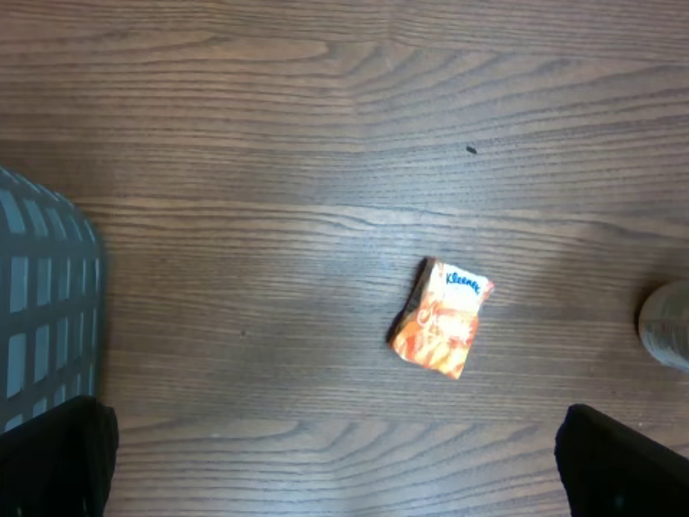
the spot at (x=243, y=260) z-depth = 34.7 centimetres.
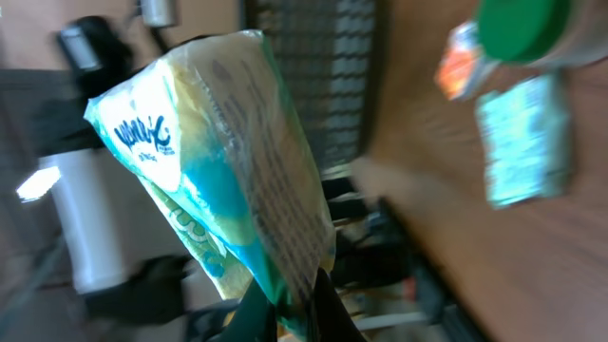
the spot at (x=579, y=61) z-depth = 22.8 centimetres.
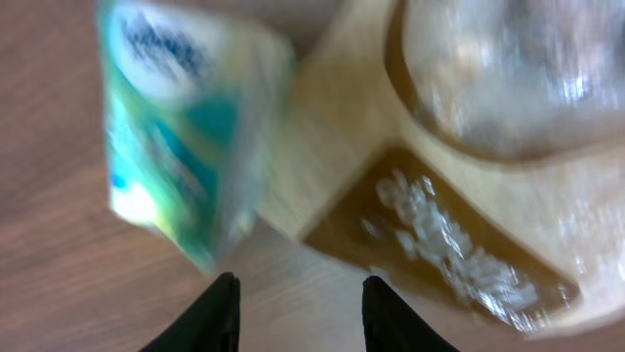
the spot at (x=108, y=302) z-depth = 16.1 centimetres.
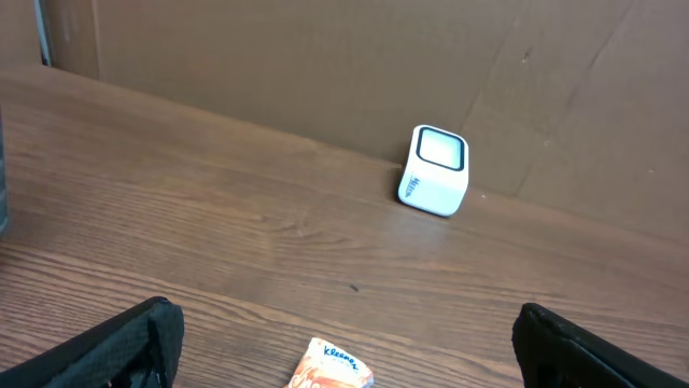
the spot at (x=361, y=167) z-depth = 57.6 centimetres.
